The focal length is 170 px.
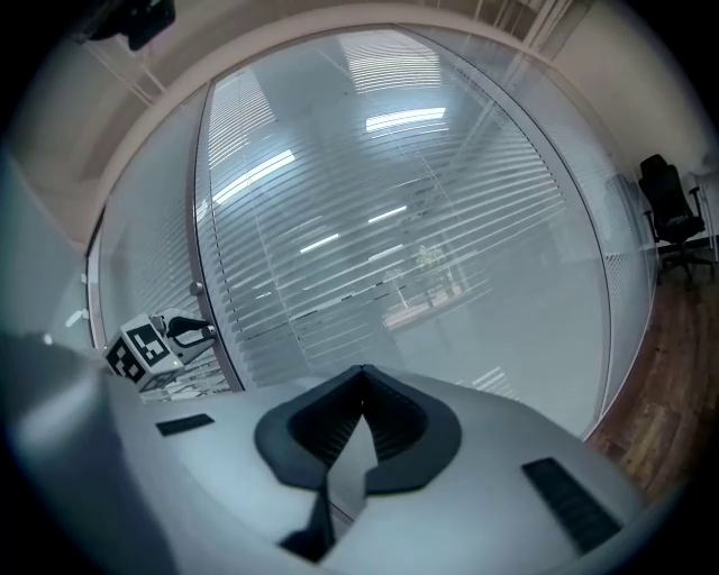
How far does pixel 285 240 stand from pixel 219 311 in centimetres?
22.1

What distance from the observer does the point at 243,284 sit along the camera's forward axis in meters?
0.32

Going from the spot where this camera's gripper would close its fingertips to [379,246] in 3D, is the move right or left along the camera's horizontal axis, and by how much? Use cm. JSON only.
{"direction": "right", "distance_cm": 4.0}

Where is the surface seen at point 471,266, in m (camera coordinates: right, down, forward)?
(0.213, -0.037, 0.293)

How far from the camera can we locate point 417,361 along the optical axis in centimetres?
29.4

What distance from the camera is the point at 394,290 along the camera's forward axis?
30.1 cm

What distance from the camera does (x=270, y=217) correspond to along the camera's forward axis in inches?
12.58

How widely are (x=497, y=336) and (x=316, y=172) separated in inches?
20.10

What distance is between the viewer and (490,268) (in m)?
0.29

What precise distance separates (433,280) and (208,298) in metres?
0.47

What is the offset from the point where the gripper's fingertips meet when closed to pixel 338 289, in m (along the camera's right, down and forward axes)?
(-0.034, -0.047, 0.200)

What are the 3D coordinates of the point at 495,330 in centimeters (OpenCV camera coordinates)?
(27.5, 9.2, 28.5)

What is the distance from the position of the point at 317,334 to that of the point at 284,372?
0.11 m

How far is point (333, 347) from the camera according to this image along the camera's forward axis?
30.4 centimetres

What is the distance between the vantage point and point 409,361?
295mm

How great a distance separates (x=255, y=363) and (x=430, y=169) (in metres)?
0.56

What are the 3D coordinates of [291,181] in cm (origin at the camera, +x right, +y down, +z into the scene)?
(-15.1, -22.7, 31.9)

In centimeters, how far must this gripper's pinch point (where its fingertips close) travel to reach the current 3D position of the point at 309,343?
22.7

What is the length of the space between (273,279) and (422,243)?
0.30 metres

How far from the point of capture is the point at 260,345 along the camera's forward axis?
1.026ft

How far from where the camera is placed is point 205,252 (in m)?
0.32

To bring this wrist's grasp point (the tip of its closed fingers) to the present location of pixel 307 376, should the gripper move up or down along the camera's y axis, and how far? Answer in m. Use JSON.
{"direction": "down", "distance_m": 0.127}
